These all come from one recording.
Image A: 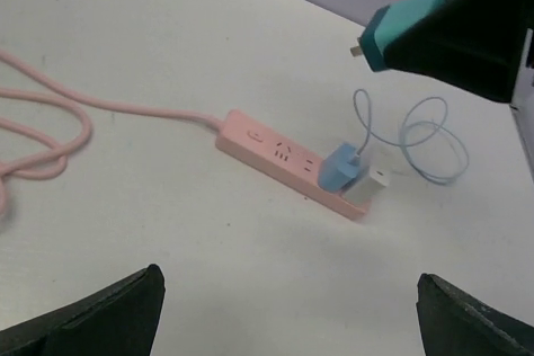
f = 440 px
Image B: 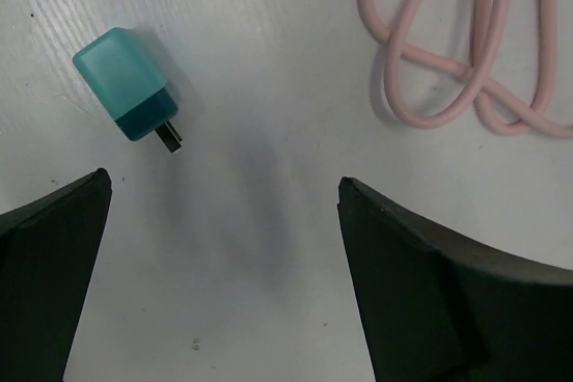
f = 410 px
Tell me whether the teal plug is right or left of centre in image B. left
